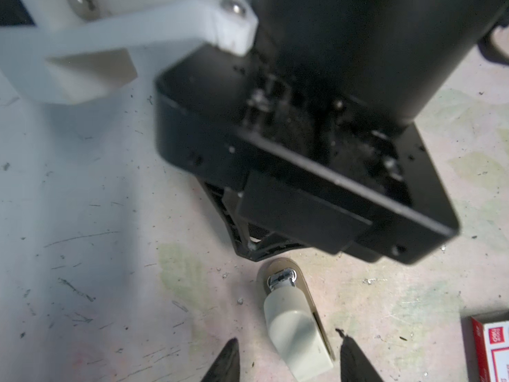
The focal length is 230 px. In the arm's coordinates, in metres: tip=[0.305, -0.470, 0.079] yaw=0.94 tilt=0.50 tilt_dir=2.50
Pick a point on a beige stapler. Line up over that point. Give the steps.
Beige stapler: at (298, 341)
Spot straight below the gripper: (286, 295)
Gap right in the picture ≈ 0.005 m
Gap up in the picture ≈ -0.007 m
Picture right, in the arm's axes = (cos(yaw), sin(yaw)) = (cos(0.94), sin(0.94)) = (0.590, 0.808)
Picture up, in the arm's axes = (-sin(yaw), cos(yaw)) = (-0.808, 0.590)
Move = gap right × picture right + gap up × picture up = 0.005 × (0.590, 0.808) + (-0.007) × (-0.808, 0.590) = (0.009, 0.000) m
Goal = tip + move = (0.305, -0.470) + (0.009, 0.000) = (0.314, -0.470) m
Length of the move = √(0.009² + 0.000²) = 0.009 m
Lined up before moving (within 0.02 m)? 0.009 < 0.02, so yes
